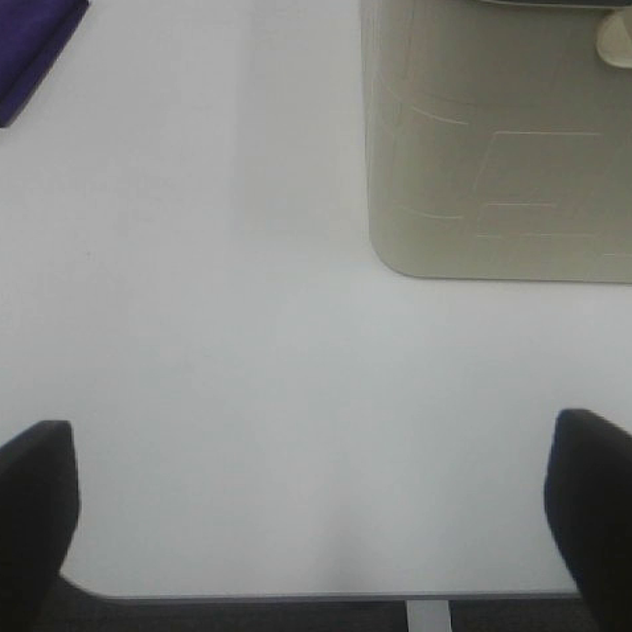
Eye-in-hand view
How far does the beige basket at (546,168) sit to either side of the jaws?
(A) right: 4.6 inches
(B) left: 4.6 inches
A
Determine if the end effector, advanced 4 inches along its pointing direction, would still be short of the beige basket at (546,168).
(A) Yes
(B) No
A
